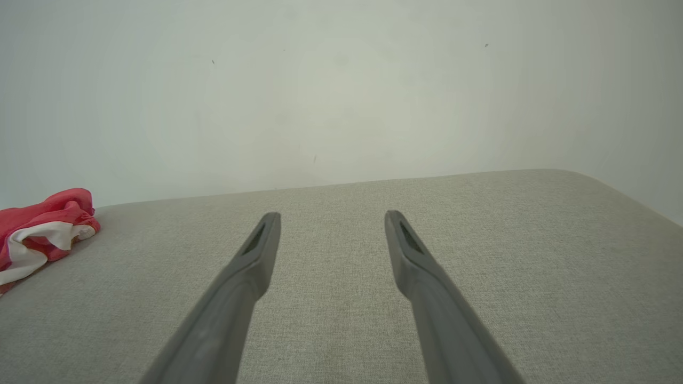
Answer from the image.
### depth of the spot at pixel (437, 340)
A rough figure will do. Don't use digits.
six centimetres

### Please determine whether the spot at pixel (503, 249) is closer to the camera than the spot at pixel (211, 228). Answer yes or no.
yes

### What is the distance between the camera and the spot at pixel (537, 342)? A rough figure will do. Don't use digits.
nineteen centimetres

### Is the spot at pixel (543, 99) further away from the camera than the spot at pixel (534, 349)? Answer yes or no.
yes

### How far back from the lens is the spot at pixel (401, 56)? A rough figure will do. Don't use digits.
fifty-four centimetres

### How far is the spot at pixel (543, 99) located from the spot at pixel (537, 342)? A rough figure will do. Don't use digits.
fifty-six centimetres

